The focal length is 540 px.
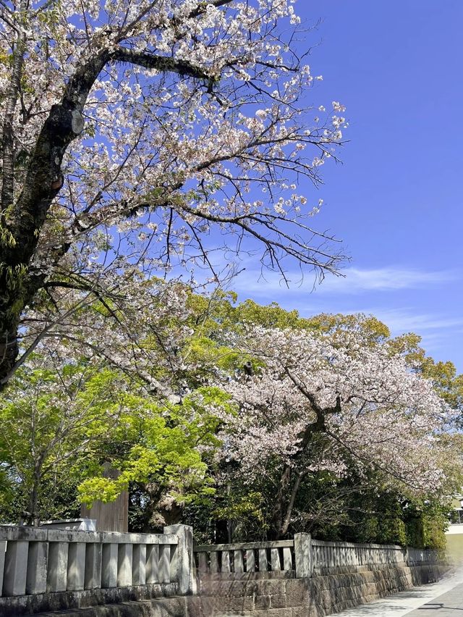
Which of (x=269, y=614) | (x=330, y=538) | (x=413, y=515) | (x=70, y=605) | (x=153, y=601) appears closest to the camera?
(x=70, y=605)

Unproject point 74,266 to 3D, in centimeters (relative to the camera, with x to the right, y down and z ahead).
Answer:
(-187, -50, 648)

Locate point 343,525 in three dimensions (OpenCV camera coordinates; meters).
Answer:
(3.14, 6.09, 15.26)

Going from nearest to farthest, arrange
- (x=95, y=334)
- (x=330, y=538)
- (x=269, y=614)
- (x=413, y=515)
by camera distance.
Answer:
(x=95, y=334) < (x=269, y=614) < (x=330, y=538) < (x=413, y=515)

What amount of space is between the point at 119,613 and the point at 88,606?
1.17 ft

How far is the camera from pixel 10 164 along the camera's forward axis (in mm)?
5469

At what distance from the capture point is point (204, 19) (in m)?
5.95

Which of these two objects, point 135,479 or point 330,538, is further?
point 330,538

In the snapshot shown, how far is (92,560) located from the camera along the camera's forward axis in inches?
218

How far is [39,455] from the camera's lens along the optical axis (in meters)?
10.5

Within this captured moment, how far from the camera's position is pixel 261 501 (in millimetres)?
12422

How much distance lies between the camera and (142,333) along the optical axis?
7031mm

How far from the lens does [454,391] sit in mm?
27281

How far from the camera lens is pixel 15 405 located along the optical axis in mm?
10688

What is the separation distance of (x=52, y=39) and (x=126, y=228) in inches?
89.9

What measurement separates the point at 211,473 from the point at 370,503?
5.49 meters

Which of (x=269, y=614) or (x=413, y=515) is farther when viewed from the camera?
(x=413, y=515)

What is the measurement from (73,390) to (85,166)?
18.4 ft

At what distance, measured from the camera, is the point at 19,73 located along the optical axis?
541 cm

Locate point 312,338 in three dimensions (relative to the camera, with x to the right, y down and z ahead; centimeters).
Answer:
(208, 77, 1398)

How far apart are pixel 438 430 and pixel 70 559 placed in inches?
741

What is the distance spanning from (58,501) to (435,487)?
10.6 meters

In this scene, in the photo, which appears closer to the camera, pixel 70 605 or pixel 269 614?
pixel 70 605
